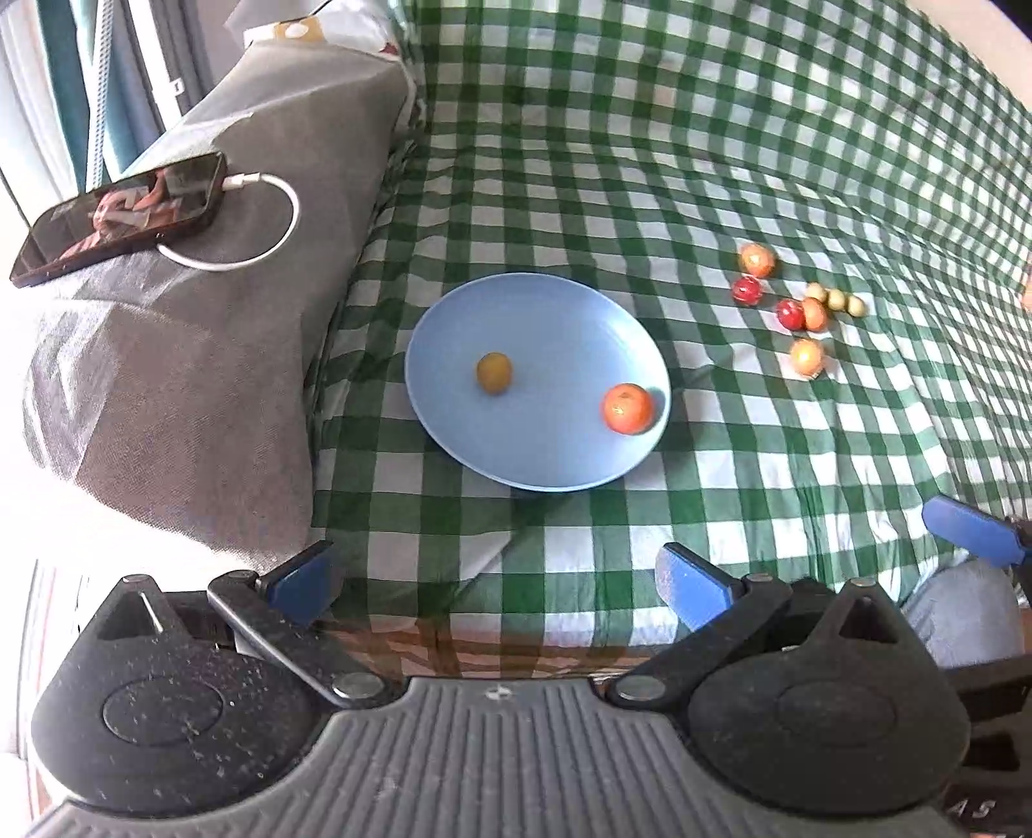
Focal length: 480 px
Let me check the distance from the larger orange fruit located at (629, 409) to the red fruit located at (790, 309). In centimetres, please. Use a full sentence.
The larger orange fruit located at (629, 409) and the red fruit located at (790, 309) sit about 25.1 centimetres from each other.
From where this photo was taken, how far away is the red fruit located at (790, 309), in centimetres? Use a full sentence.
The z-distance from the camera to the red fruit located at (790, 309) is 41.9 centimetres.
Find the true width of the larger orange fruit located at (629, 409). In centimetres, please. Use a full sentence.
A grasp on the larger orange fruit located at (629, 409) requires a jaw opening of about 3.7 centimetres.
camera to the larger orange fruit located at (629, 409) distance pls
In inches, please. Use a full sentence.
Measured from the camera, the larger orange fruit located at (629, 409) is 12.9 inches away.
